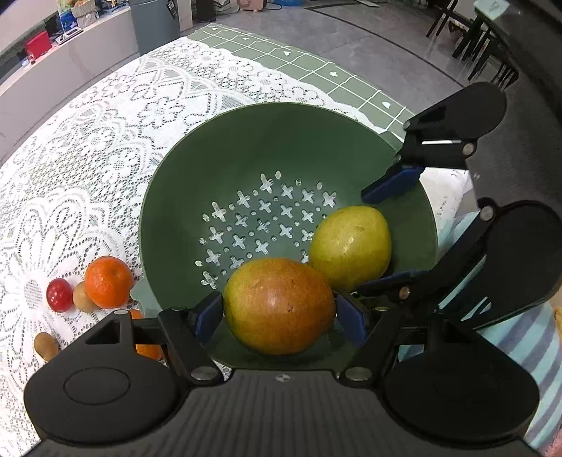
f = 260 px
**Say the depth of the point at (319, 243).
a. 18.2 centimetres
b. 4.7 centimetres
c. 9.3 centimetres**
a

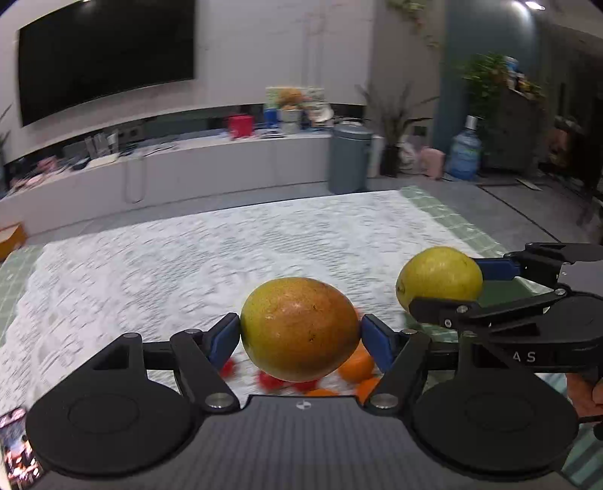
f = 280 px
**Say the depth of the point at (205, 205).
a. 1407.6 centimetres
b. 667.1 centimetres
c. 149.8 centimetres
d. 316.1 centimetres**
c

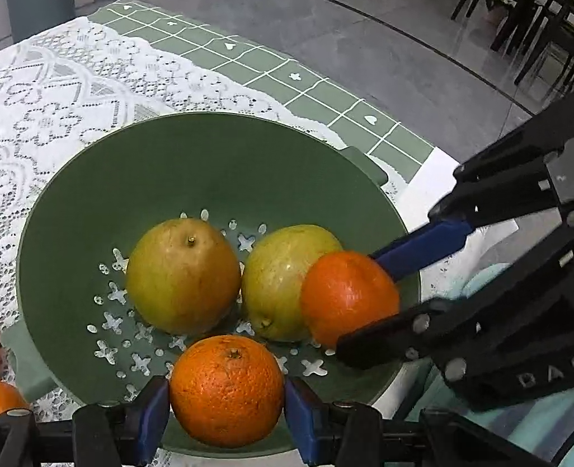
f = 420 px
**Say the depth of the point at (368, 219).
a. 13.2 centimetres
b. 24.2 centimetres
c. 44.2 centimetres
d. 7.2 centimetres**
b

